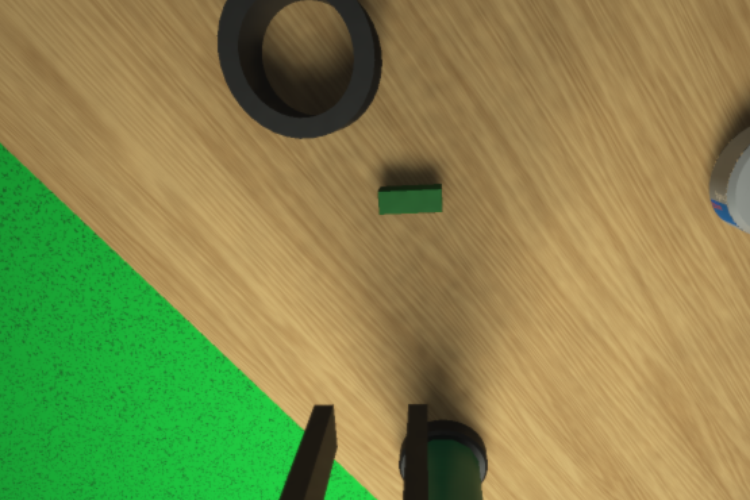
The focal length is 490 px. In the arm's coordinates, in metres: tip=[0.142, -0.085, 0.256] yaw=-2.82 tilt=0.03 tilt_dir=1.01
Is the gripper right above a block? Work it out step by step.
Block: pixel (410, 199)
Where the gripper would land: (415, 212)
Gap right in the picture ≈ -0.004 m
Gap up in the picture ≈ 0.011 m
Picture right, in the arm's axes = (cos(yaw), sin(yaw)) = (cos(-2.82), sin(-2.82)) = (-0.949, -0.316)
Picture up, in the arm's axes = (-sin(yaw), cos(yaw)) = (0.316, -0.949)
Move = gap right × picture right + gap up × picture up = -0.004 × (-0.949, -0.316) + 0.011 × (0.316, -0.949) = (0.007, -0.009) m
New position = tip + move = (0.142, -0.085) + (0.007, -0.009) = (0.149, -0.094) m
Length of the move = √(0.007² + (-0.009)²) = 0.011 m
Lined up (within 0.02 m)? 0.011 < 0.02, so yes
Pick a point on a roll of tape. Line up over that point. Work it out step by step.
Roll of tape: pixel (252, 77)
Where the gripper would land: (415, 212)
Gap right in the picture ≈ -0.111 m
Gap up in the picture ≈ 0.097 m
Picture right, in the arm's axes = (cos(yaw), sin(yaw)) = (cos(-2.82), sin(-2.82)) = (-0.949, -0.316)
Picture up, in the arm's axes = (-sin(yaw), cos(yaw)) = (0.316, -0.949)
Move = gap right × picture right + gap up × picture up = -0.111 × (-0.949, -0.316) + 0.097 × (0.316, -0.949) = (0.136, -0.057) m
New position = tip + move = (0.142, -0.085) + (0.136, -0.057) = (0.278, -0.142) m
Length of the move = √(0.136² + (-0.057)²) = 0.147 m
Lined up already (within 0.02 m)? 0.147 ≥ 0.02, so no
